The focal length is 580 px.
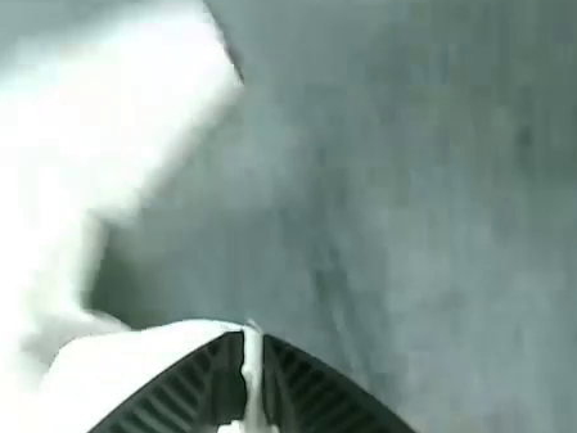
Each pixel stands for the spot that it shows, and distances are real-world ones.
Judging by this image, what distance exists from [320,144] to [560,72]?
79mm

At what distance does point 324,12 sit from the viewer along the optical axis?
20.1 cm

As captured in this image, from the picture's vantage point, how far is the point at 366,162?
0.204m

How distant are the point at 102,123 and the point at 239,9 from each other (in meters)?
0.069

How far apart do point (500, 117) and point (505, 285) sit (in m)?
0.056

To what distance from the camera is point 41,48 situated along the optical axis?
22.9cm

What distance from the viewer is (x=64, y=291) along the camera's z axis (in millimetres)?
236

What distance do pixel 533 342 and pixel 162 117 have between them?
0.155m

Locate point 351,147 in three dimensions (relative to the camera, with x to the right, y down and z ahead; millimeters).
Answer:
(22, -24, 205)

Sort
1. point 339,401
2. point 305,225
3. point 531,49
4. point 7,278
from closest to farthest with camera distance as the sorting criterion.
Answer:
point 339,401 < point 531,49 < point 305,225 < point 7,278

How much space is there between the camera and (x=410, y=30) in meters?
0.196

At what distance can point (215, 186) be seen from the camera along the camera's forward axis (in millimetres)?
218

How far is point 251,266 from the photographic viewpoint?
219 mm

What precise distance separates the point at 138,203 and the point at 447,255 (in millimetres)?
119

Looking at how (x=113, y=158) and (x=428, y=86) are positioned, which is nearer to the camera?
(x=428, y=86)

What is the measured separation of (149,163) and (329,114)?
0.236 feet

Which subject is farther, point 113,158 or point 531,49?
point 113,158

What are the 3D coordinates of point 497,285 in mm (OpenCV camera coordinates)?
(72, 24, 199)

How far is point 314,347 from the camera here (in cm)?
21.6

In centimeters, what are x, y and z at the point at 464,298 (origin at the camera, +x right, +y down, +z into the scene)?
(6.1, 2.9, 20.2)

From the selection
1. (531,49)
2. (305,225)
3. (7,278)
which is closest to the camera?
(531,49)

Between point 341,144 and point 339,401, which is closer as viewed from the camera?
point 339,401

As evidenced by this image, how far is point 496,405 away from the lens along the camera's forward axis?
0.662 ft
